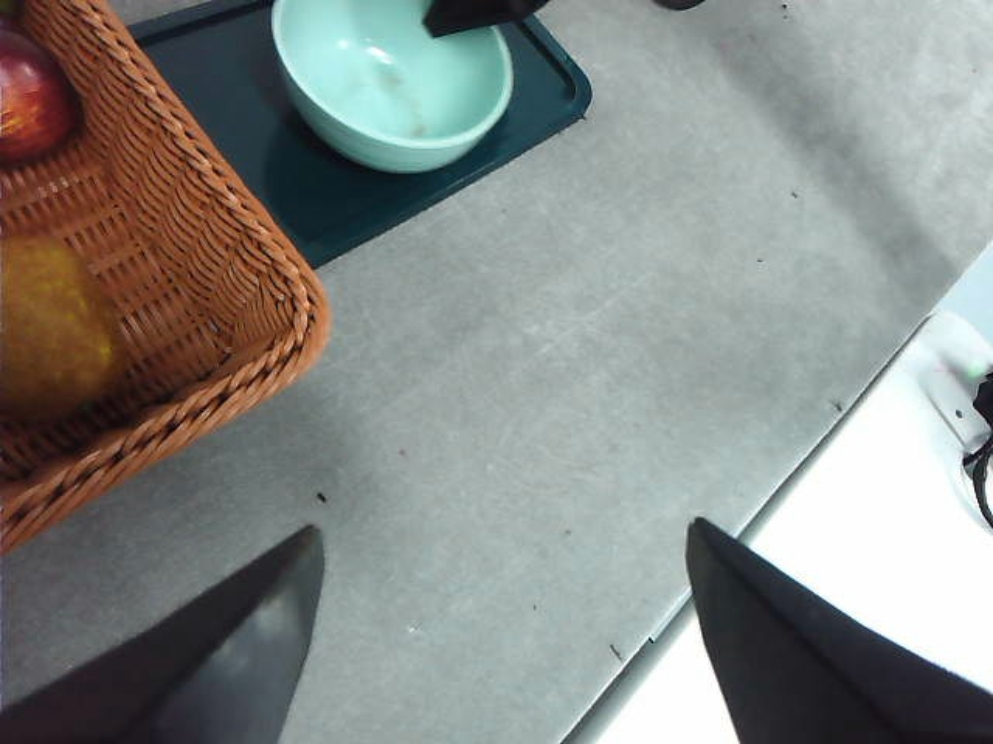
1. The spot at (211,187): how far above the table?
2.3 in
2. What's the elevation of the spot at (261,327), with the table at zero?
1.6 in
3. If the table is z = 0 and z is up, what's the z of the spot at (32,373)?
1.9 in
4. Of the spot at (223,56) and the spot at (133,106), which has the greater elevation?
The spot at (133,106)
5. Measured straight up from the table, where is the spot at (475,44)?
1.7 in
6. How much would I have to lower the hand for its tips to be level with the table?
8.3 in
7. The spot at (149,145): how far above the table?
1.9 in
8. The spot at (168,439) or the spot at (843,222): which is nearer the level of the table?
The spot at (843,222)
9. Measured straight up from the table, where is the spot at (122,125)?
1.7 in
